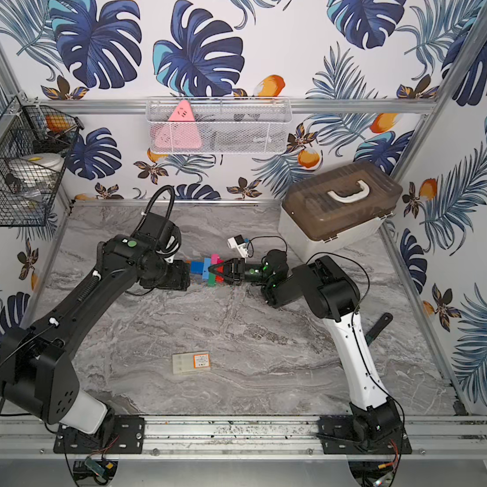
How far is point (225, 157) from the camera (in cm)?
112.7
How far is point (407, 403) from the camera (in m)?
0.81
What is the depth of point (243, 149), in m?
0.93
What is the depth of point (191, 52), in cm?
85.0
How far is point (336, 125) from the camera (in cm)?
102.0
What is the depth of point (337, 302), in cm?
67.4
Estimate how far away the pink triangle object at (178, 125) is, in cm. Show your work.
Physical size ≈ 12.7 cm
Edge pixels: (178, 101), (178, 149)
Size in pixels = 149 − 101 = 48 px
Focal length ≈ 330 px
Depth = focal length × physical size ÷ size in pixels = 330 × 12.7 ÷ 48 = 87.3 cm
